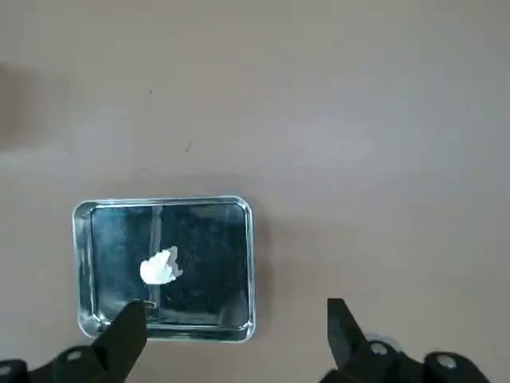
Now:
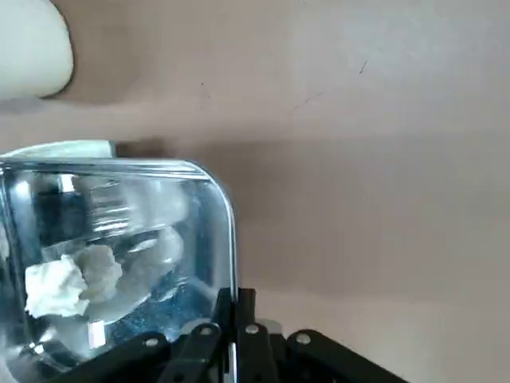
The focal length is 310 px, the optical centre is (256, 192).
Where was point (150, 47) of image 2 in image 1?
[31, 112]
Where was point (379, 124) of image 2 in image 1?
[199, 194]
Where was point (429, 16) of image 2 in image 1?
[235, 116]
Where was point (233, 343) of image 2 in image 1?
on the gripper
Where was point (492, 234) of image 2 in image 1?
[295, 306]
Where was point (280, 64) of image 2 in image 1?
[126, 137]
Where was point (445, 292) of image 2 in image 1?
[258, 362]
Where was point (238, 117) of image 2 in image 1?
[90, 175]
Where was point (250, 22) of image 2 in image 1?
[107, 104]
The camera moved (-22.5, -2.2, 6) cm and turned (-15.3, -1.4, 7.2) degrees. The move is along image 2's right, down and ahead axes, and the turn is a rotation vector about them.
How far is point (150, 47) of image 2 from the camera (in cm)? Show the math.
In image 1: (31, 112)
Lens distortion: small
Corrected for the turn = (31, 112) rotated by (15.3, 1.4, -7.2) degrees = (7, 50)
Disparity in x = 7 − 150 = -143 px
Pixels from centre = 7 − 256 = -249 px
Depth = (focal length × move right − pixels from centre × move ahead) ÷ disparity = (310 × (-22.5) − (-249) × 6) ÷ (-143) = (-6975 − (-1494)) ÷ (-143) = -5481 ÷ (-143) = 38.3 cm
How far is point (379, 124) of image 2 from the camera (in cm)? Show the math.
In image 1: (199, 194)
Lens distortion: small
Corrected for the turn = (199, 194) rotated by (15.3, 1.4, -7.2) degrees = (201, 117)
Disparity in x = 201 − 379 = -178 px
Pixels from centre = 201 − 256 = -55 px
Depth = (focal length × move right − pixels from centre × move ahead) ÷ disparity = (310 × (-22.5) − (-55) × 6) ÷ (-178) = (-6975 − (-330)) ÷ (-178) = -6645 ÷ (-178) = 37.3 cm
